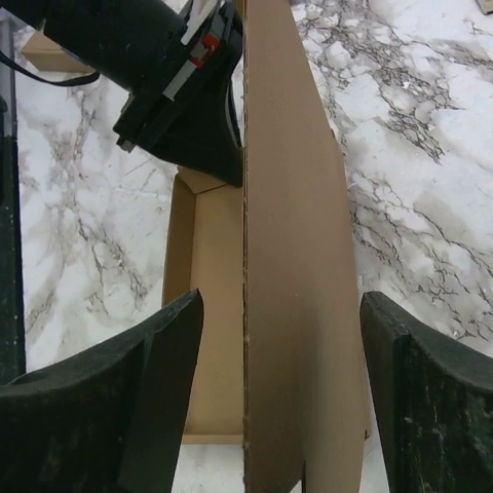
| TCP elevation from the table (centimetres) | 13.7 |
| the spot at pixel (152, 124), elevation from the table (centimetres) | 10.7 |
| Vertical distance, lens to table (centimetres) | 27.3 |
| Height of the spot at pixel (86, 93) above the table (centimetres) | 0.0 |
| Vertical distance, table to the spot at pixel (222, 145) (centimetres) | 6.8 |
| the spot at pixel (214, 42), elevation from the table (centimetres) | 14.5 |
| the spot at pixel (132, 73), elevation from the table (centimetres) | 13.9 |
